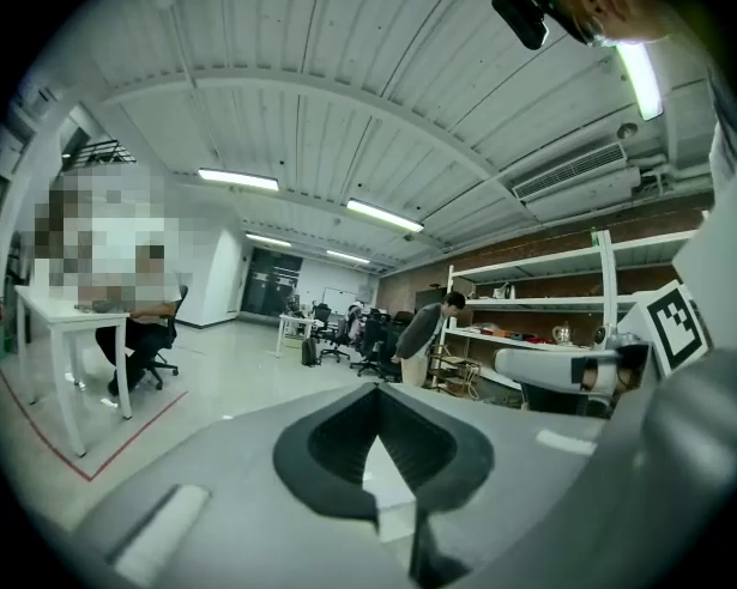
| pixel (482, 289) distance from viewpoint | 104 inches |
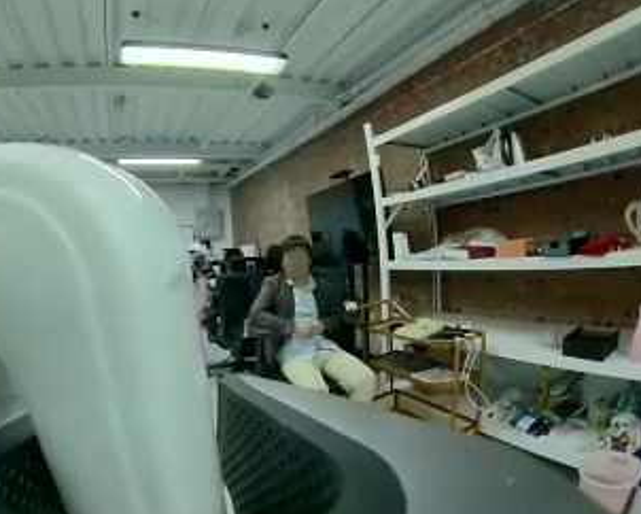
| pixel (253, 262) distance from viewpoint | 97 inches |
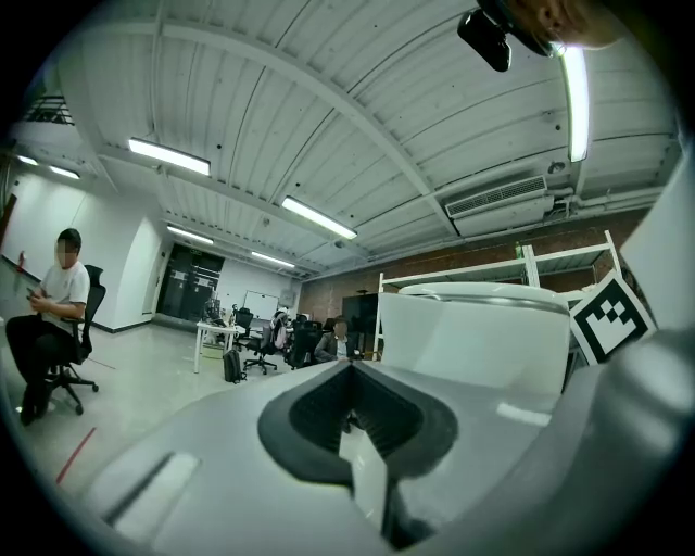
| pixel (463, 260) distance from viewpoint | 89 inches |
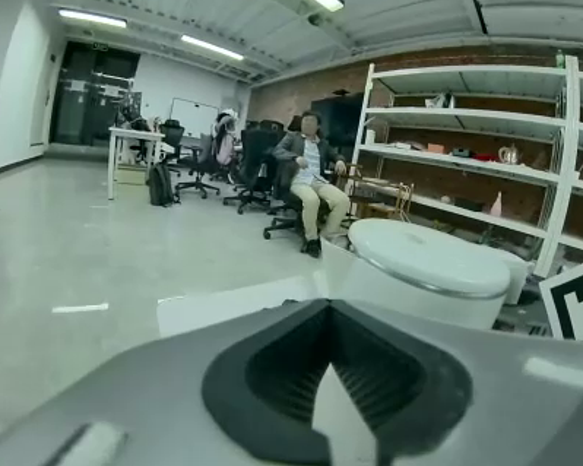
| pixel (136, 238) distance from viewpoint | 60 inches |
